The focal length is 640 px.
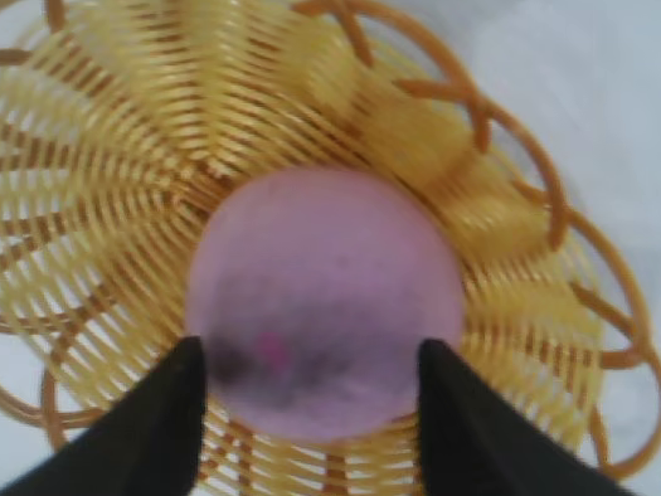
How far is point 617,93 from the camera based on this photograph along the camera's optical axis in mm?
161

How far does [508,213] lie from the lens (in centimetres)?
14.2

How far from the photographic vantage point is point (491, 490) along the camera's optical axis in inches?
3.24

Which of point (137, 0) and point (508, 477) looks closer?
point (508, 477)

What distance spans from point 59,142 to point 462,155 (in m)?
0.09

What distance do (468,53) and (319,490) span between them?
11.7 centimetres

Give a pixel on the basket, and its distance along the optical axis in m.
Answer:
(98, 95), 0.140 m

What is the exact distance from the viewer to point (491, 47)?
0.16 m

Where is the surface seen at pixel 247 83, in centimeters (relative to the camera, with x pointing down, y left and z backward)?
(-3.6, 1.8, -14.1)

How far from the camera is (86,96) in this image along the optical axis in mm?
138

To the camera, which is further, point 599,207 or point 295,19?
point 599,207

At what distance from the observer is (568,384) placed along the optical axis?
5.99 inches

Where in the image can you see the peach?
(324, 302)

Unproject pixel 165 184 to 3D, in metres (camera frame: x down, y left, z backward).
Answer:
(-0.015, 0.040, -0.155)

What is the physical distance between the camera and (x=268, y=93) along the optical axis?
14.4 cm

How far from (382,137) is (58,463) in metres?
0.09

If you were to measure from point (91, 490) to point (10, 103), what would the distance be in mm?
90

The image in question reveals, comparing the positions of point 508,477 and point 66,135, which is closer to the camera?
point 508,477

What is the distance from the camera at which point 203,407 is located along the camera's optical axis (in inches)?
4.57
